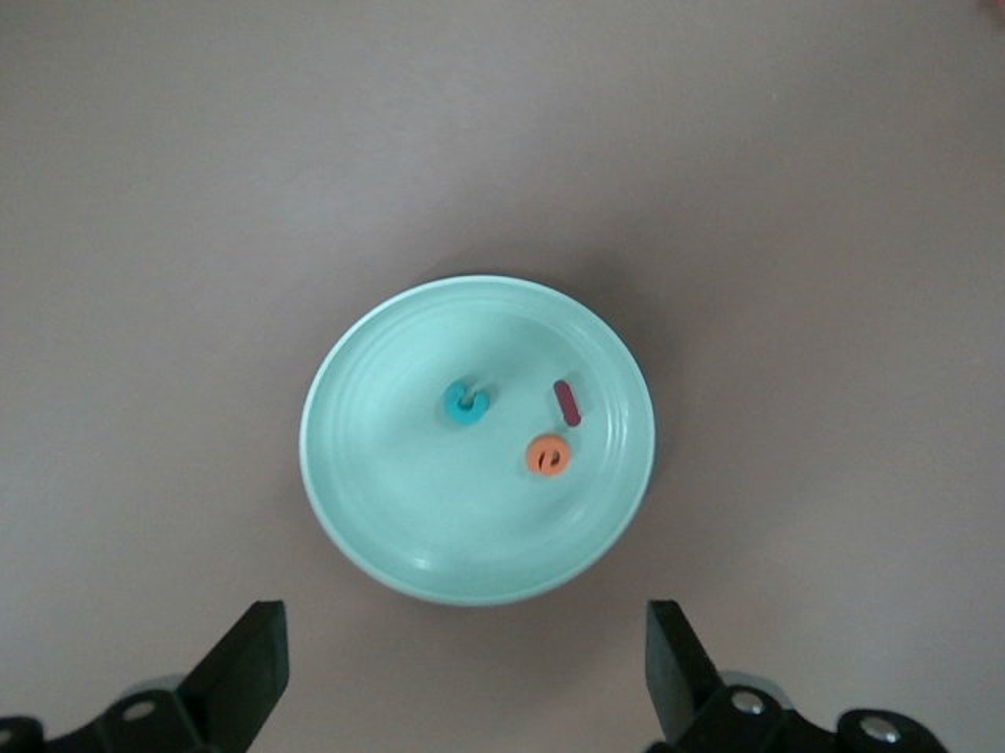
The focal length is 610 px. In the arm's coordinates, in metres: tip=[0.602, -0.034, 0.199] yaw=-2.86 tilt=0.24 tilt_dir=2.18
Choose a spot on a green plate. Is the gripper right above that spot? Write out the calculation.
Green plate: at (361, 535)
Going straight down, the gripper lands at: (461, 391)
Gap right in the image ≈ -0.062 m
Gap up in the image ≈ -0.083 m
Image right, in the arm's axes = (cos(yaw), sin(yaw)) = (cos(-2.86), sin(-2.86)) = (-0.961, -0.278)
Image up, in the arm's axes = (-sin(yaw), cos(yaw)) = (0.278, -0.961)
Move = gap right × image right + gap up × image up = -0.062 × (-0.961, -0.278) + (-0.083) × (0.278, -0.961) = (0.037, 0.097) m
Goal = tip + move = (0.602, -0.034) + (0.037, 0.097) = (0.639, 0.063) m
Length of the move = √(0.037² + 0.097²) = 0.104 m
Lined up (within 0.02 m)? 0.104 ≥ 0.02, so no
